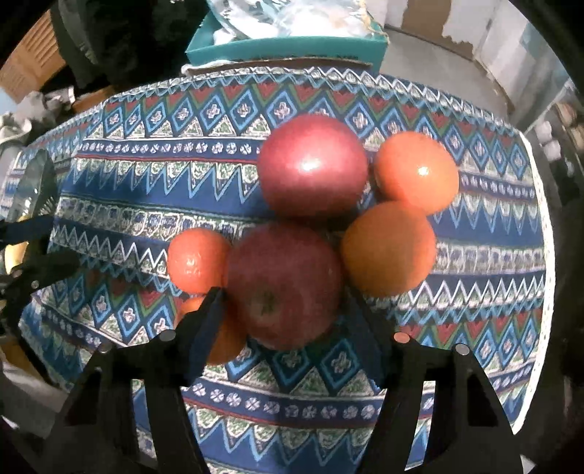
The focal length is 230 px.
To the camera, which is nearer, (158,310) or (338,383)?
(338,383)

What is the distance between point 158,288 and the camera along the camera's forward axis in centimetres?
16.5

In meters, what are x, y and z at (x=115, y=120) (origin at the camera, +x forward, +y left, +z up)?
(0.196, 0.209, 0.144)

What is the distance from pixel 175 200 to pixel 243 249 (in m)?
0.107

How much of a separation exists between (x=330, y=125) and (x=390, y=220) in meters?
0.062

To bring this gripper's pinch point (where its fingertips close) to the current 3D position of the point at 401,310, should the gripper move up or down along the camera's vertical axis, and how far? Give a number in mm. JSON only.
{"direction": "down", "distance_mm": 21}

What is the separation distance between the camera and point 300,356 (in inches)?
5.70

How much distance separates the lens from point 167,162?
19.1 centimetres

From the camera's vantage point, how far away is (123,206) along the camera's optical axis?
0.594 feet

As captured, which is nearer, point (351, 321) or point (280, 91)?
point (351, 321)

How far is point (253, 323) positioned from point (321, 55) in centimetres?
39.7

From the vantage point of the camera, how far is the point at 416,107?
0.173 metres

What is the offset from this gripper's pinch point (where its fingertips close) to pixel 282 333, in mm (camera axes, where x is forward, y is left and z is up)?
(-26, 1, -11)

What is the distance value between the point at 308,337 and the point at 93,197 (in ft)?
0.814

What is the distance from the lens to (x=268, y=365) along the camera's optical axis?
144 mm

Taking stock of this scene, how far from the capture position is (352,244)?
4.76 inches

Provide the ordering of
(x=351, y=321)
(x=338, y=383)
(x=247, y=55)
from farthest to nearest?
1. (x=247, y=55)
2. (x=338, y=383)
3. (x=351, y=321)

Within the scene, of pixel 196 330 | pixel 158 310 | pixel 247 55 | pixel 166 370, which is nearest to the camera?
pixel 166 370

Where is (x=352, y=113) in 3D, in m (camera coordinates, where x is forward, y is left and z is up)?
(0.182, -0.065, 0.115)

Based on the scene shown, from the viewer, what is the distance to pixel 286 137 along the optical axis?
117 millimetres

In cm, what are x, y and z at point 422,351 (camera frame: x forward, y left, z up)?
(6.3, -5.2, -4.3)

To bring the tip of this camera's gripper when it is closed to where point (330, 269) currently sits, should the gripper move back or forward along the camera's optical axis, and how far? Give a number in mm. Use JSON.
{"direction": "back", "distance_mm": 18}

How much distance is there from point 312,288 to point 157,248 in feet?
0.460

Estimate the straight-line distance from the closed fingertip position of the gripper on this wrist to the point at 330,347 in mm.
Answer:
58

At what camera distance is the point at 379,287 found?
0.372ft

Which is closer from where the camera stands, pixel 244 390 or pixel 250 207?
pixel 244 390

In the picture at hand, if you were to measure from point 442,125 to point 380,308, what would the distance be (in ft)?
0.638
